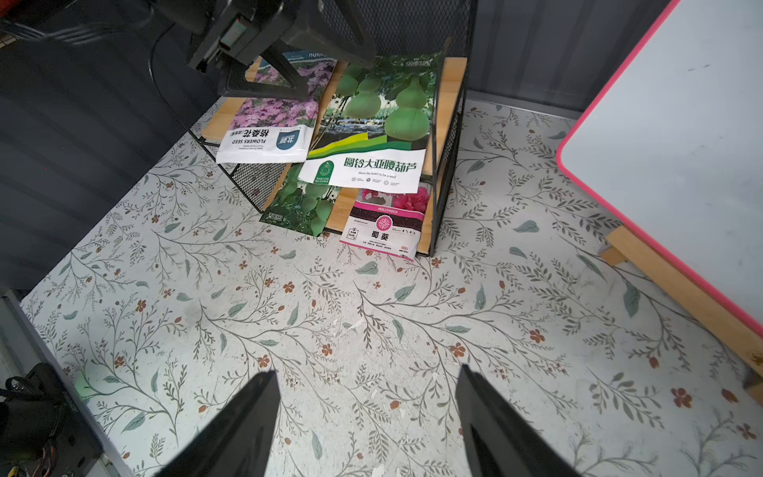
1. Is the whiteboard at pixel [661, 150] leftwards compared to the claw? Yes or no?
No.
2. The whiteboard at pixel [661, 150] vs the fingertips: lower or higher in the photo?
Higher.
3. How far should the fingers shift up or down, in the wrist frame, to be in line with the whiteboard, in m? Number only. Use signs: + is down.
-0.039
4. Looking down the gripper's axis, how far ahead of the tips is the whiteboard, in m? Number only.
0.209
